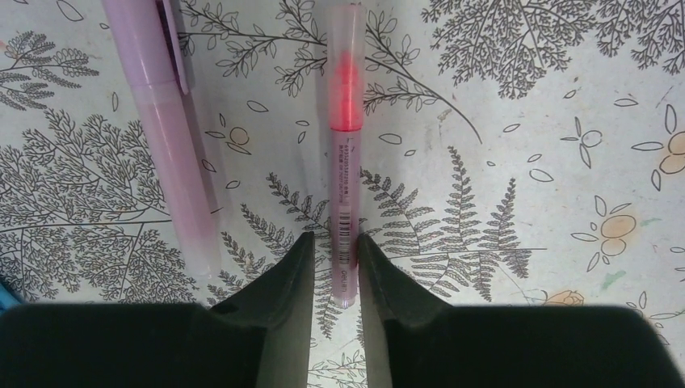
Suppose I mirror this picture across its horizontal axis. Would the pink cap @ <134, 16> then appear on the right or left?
left

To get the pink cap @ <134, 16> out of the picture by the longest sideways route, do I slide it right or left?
right

